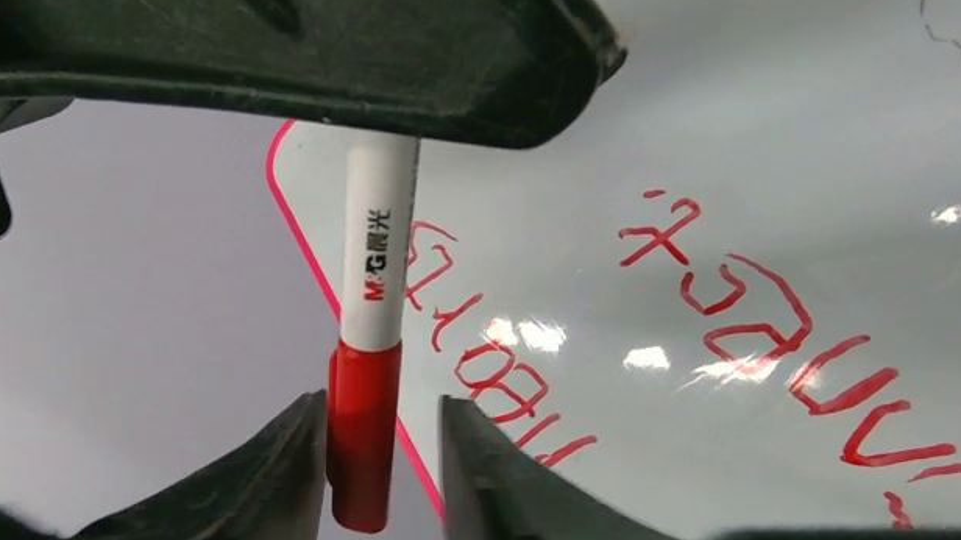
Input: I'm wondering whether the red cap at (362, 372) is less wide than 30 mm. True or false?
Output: True
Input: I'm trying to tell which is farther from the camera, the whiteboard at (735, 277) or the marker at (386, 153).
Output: The whiteboard
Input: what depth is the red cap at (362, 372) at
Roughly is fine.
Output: Roughly 11 cm
